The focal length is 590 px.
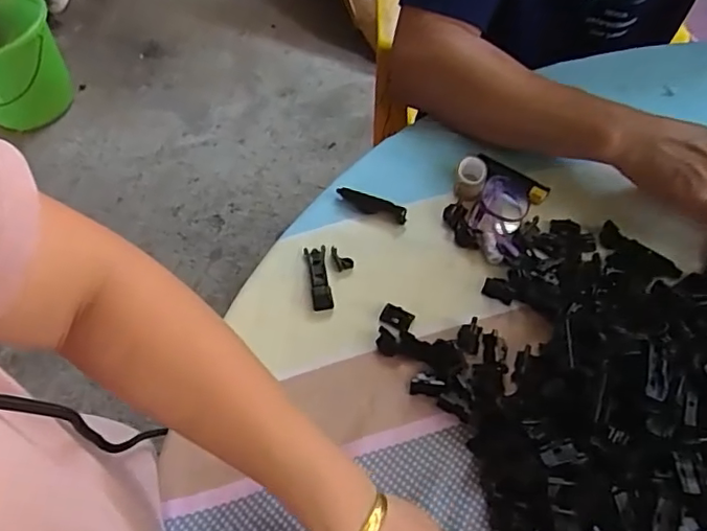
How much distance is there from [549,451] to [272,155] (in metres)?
1.436

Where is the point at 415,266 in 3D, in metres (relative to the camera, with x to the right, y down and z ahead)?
(0.059, 0.000, 0.557)

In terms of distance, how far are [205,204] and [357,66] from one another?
2.300 feet

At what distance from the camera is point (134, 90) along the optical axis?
1972 millimetres

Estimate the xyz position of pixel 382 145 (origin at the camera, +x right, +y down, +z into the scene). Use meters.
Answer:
(0.031, -0.129, 0.640)

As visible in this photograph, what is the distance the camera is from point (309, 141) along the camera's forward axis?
5.793 feet

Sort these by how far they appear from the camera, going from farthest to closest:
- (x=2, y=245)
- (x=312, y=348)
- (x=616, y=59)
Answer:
(x=616, y=59) > (x=312, y=348) > (x=2, y=245)

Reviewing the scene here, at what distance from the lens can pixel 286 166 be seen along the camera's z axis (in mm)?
1694

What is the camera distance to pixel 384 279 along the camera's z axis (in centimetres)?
55.0

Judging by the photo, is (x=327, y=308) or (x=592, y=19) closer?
(x=327, y=308)

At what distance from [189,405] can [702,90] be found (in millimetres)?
657

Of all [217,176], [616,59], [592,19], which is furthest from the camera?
[217,176]

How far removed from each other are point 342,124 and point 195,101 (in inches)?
19.48

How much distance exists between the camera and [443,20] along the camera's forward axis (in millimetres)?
621

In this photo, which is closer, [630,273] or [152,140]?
[630,273]

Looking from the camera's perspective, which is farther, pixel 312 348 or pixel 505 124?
pixel 505 124

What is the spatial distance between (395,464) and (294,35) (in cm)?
188.4

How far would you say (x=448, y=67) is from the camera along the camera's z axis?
600 mm

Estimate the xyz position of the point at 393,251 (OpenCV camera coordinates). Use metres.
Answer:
(0.039, -0.014, 0.567)

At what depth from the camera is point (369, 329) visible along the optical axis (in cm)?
52.4

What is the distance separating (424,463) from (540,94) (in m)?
0.352

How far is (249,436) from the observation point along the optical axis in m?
0.325

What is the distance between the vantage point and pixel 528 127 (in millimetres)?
565
